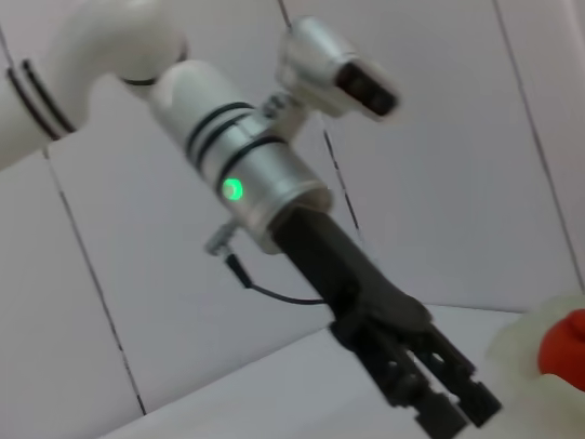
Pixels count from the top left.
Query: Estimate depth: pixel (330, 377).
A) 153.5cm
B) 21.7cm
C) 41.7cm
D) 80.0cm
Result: D)
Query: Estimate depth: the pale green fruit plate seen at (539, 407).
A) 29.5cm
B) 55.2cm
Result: B)
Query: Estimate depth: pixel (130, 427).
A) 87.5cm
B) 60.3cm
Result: A)
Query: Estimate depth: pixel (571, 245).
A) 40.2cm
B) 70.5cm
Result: B)
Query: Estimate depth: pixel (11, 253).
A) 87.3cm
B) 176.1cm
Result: A)
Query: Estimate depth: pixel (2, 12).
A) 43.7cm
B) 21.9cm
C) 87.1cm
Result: C)
